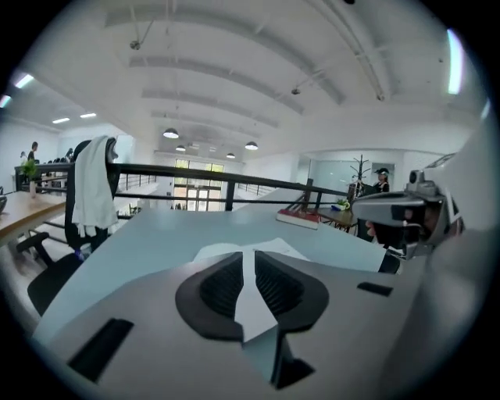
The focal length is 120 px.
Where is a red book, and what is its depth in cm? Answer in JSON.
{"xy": [301, 219], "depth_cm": 74.1}
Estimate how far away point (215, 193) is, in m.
7.114
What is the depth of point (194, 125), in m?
4.685
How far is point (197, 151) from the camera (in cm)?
573.3
